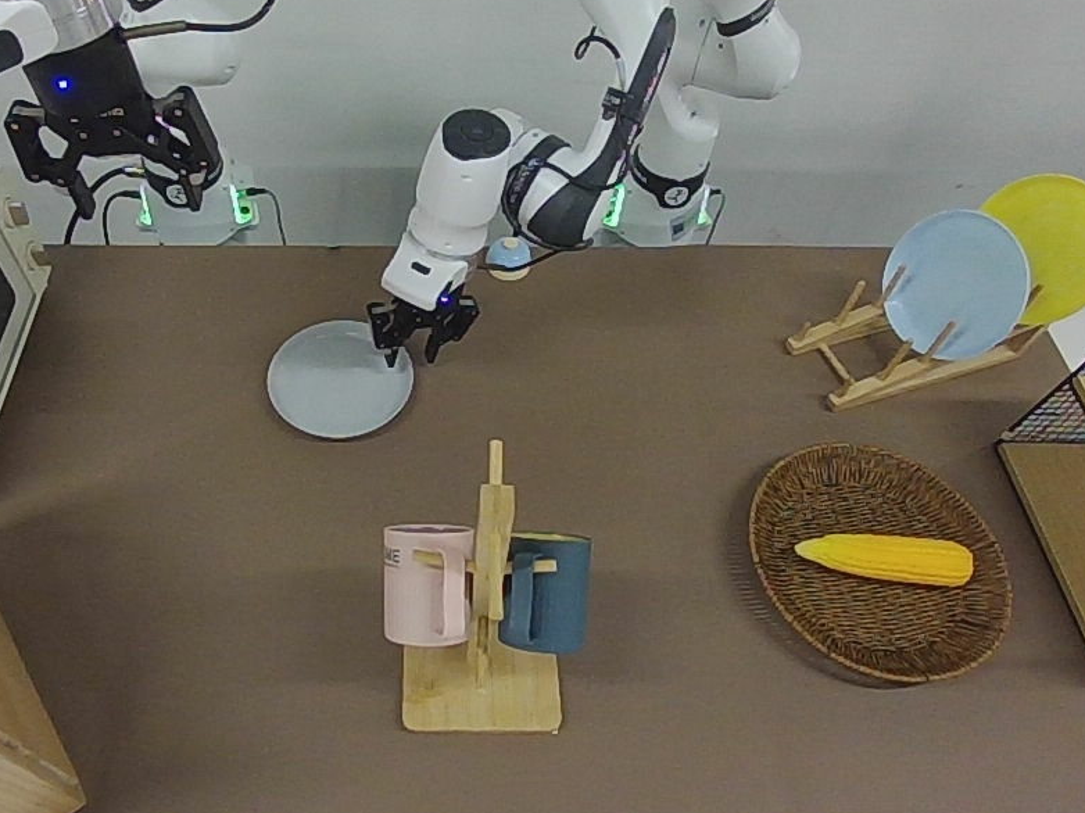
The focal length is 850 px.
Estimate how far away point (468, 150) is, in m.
0.826
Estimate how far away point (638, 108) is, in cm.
86.7
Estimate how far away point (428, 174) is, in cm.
85.7
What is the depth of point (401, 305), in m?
1.009
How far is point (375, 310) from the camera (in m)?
1.016
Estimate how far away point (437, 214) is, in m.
0.875
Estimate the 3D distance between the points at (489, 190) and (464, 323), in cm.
24.3
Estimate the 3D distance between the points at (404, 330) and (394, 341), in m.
0.025
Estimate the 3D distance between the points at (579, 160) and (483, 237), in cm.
12.8
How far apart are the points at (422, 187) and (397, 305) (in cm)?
18.2
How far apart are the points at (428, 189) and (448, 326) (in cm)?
25.7
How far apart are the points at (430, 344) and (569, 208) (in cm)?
30.0
